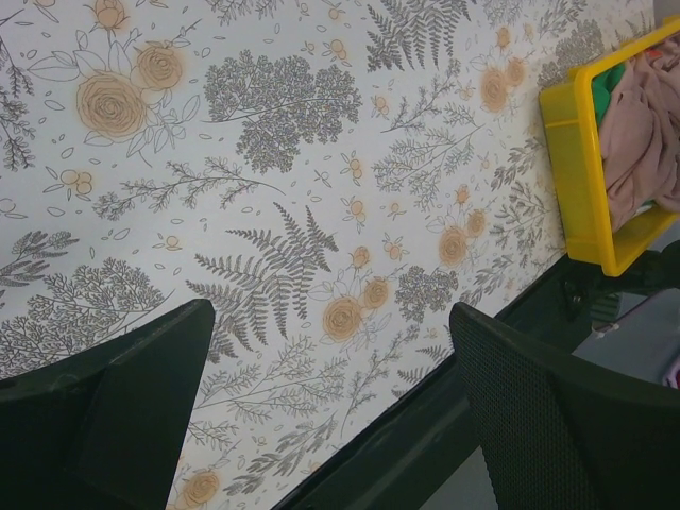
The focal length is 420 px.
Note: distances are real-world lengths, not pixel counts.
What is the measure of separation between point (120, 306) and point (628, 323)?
736 mm

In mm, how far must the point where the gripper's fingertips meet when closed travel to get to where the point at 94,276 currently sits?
192

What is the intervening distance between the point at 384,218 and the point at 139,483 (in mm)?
314

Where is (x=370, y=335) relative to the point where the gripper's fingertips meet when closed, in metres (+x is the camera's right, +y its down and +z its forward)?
(0.038, 0.053, 0.241)

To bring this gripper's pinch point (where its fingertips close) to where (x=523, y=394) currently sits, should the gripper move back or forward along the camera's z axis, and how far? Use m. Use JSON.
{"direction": "back", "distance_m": 0.058}

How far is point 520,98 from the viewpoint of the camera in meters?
0.461

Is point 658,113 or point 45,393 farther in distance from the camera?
point 658,113

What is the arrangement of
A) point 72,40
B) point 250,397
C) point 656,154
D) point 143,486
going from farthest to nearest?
point 656,154 → point 250,397 → point 72,40 → point 143,486

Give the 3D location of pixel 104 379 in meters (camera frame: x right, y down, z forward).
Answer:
(-0.044, 0.024, 0.081)

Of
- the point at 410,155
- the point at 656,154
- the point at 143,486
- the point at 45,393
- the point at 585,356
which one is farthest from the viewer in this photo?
the point at 585,356

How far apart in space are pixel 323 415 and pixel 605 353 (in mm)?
504

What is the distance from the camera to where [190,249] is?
0.970 feet

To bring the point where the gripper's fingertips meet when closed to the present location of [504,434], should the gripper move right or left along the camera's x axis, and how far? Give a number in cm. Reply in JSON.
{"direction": "right", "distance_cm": 4.4}

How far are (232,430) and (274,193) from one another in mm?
190

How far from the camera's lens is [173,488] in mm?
311

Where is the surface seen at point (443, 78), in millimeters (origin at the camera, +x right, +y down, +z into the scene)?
(108, -174, 399)

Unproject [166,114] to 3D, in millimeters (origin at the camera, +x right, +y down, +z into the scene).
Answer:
(-110, -97, 277)

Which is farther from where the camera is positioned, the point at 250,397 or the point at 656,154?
the point at 656,154

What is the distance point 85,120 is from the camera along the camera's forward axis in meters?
0.253

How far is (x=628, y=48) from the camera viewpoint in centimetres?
44.8

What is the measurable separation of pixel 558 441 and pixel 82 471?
0.087 metres

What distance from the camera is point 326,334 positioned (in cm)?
36.5

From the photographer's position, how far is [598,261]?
0.503m

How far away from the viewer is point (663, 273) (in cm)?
51.4

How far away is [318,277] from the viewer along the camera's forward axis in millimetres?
354

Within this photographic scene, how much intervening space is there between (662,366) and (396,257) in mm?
687

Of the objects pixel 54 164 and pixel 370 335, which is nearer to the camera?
pixel 54 164
